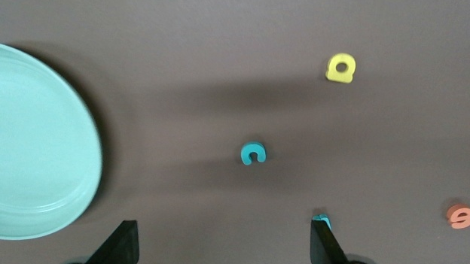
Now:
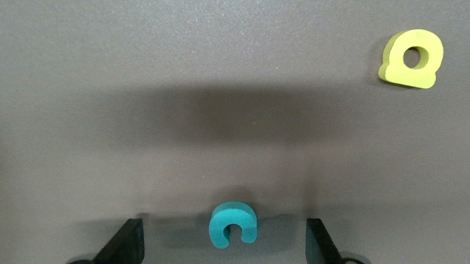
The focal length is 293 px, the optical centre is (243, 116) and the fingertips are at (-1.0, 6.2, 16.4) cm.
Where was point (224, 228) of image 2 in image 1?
[248, 154]
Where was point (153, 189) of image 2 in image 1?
[212, 135]
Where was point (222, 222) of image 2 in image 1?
[247, 151]
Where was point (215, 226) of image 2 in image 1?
[244, 153]
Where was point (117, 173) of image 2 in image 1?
[194, 127]
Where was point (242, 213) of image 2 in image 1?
[257, 146]
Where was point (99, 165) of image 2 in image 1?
[185, 123]
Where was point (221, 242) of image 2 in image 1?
[247, 161]
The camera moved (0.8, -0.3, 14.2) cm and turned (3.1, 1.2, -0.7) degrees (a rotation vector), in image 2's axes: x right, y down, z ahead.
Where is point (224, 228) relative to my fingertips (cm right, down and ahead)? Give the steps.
Match in image 1: (248, 154)
Lens distortion: small
Without the rotation = (248, 154) rotated by (-3.1, -1.2, 0.7) degrees = (241, 170)
Shift in y = 170 - 228 = -58 px
Pixels from centre = 170 - 116 = 54 px
Depth = (focal length * move down - pixels from centre * move ahead) / shift = (293 * (-0.3) - 54 * 14.2) / (-58) = (-87.9 - 766.8) / (-58) = -854.7 / (-58) = 14.7 cm
Right of the camera = (x - centre x) * depth / focal length = (224 - 243) * 14.7 / 293 = -1.0 cm
Down from the camera = (y - centre y) * depth / focal length = (228 - 116) * 14.7 / 293 = 5.6 cm
Offset = (right, down, depth) - fingertips = (-1.0, 5.6, 14.7) - (-1.0, 6.2, 16.4) = (0.0, -0.6, -1.7) cm
If I closed now, would that point be between the fingertips? yes
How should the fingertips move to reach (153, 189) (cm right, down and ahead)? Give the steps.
Match in image 1: (212, 135)
Lens distortion: small
Without the rotation = (212, 135) rotated by (-3.1, -1.2, 0.7) degrees = (205, 151)
Shift in x = 205 - 153 = 52 px
Pixels from centre = 205 - 243 = -38 px
Depth = (focal length * move right - pixels from centre * move ahead) / shift = (293 * 0.8 - (-38) * 14.2) / 52 = (234.4 - (-539.6)) / 52 = 774 / 52 = 14.9 cm
Right of the camera = (x - centre x) * depth / focal length = (153 - 243) * 14.9 / 293 = -4.6 cm
Down from the camera = (y - centre y) * depth / focal length = (189 - 116) * 14.9 / 293 = 3.7 cm
Offset = (right, down, depth) - fingertips = (-4.6, 3.7, 14.9) - (-1.0, 6.2, 16.4) = (-3.6, -2.5, -1.5) cm
If I closed now, would that point be between the fingertips? no
